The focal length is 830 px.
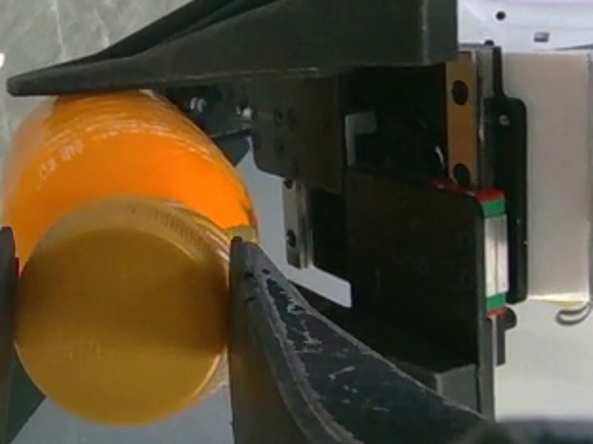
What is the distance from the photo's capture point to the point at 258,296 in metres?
0.11

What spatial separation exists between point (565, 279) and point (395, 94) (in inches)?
2.53

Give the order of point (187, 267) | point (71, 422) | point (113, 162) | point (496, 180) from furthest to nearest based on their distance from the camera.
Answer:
1. point (71, 422)
2. point (496, 180)
3. point (113, 162)
4. point (187, 267)

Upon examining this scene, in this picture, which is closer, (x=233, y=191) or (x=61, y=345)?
(x=61, y=345)

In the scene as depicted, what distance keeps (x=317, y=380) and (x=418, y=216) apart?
0.433ft

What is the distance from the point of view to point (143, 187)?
17.7cm

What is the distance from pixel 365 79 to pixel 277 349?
149 millimetres

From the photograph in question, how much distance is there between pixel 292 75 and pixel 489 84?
4.6 centimetres

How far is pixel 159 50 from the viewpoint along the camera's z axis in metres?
0.21

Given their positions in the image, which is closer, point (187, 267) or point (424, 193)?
point (187, 267)

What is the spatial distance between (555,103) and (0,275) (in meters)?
0.13

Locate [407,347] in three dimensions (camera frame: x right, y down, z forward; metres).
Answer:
(0.026, 0.031, 0.216)

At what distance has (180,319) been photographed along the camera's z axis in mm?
138

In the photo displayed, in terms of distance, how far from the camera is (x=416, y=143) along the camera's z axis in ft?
0.73

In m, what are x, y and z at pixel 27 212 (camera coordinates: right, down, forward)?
(-0.059, -0.002, 0.176)

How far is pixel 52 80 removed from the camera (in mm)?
215

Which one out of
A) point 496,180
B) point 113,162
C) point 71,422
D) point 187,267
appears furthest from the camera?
point 71,422

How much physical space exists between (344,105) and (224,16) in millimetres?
45

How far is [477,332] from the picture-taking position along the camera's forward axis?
0.671 ft

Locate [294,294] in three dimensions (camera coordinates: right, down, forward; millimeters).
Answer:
(-1, 10, 115)

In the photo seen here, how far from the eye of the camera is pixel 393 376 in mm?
90

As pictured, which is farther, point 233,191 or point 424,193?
point 424,193

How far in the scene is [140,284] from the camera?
13.5 cm
